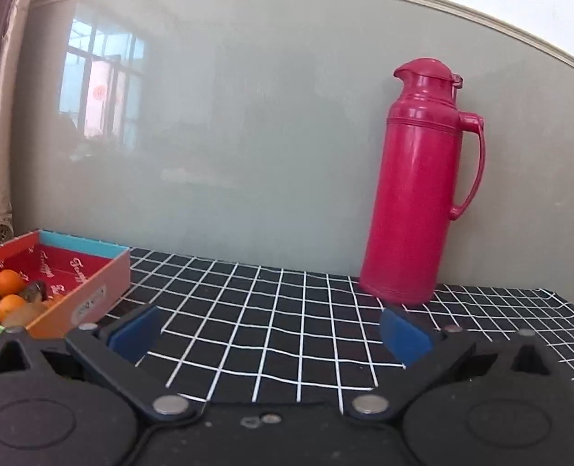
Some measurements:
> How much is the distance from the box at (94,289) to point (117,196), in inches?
13.7 in
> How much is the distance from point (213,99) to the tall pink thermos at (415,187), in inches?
14.9 in
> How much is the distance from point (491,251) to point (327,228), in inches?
14.0 in
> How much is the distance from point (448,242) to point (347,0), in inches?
19.7 in
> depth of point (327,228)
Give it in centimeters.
61.5 cm
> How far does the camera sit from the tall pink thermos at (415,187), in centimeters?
48.1 cm
